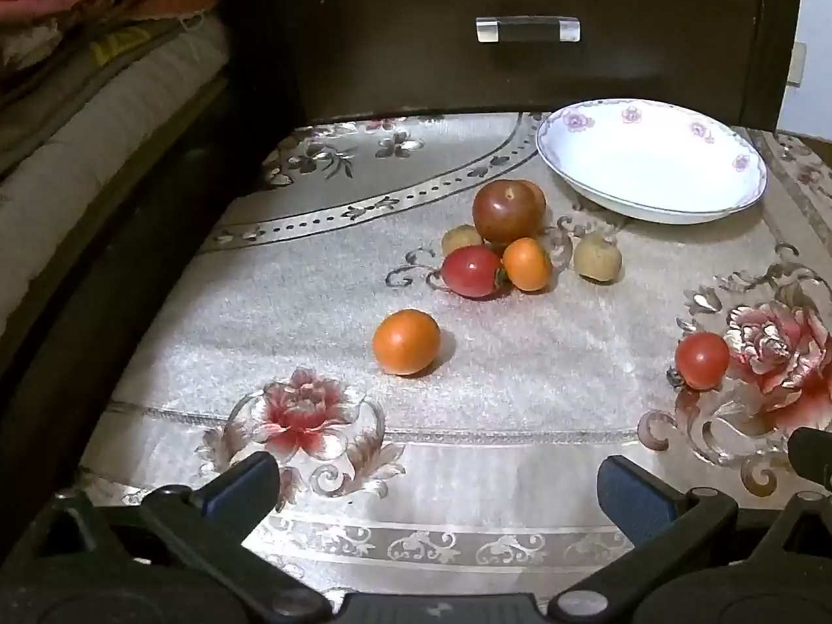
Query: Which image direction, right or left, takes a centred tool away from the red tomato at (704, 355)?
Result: Left
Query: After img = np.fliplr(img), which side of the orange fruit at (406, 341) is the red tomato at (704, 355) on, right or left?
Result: Left
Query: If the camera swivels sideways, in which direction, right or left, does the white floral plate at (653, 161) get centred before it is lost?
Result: Right
